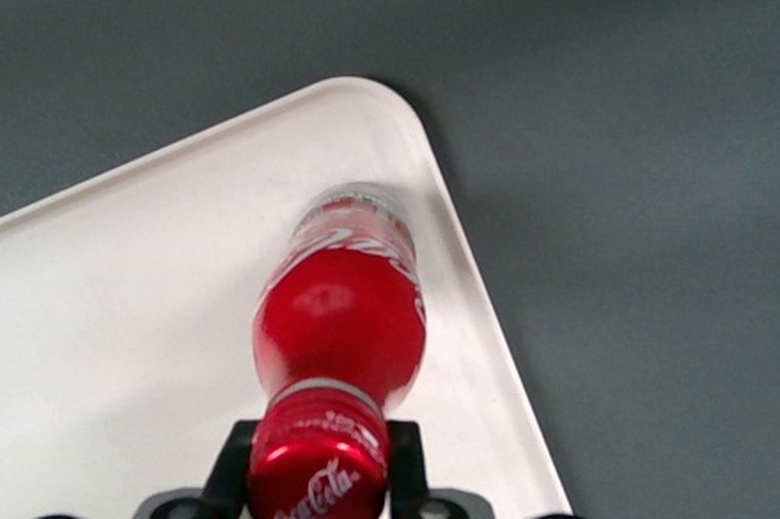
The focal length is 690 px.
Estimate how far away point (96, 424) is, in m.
0.324
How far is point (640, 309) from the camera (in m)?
0.308
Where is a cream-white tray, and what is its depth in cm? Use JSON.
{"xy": [15, 385], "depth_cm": 32.3}
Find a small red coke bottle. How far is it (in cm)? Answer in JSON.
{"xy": [337, 314], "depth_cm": 17.3}
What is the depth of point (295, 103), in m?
0.298
